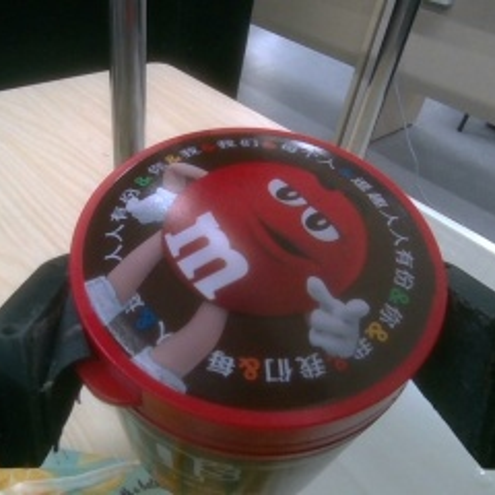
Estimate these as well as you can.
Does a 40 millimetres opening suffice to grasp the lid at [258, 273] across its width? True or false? false
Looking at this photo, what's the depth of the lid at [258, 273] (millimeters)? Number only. 75
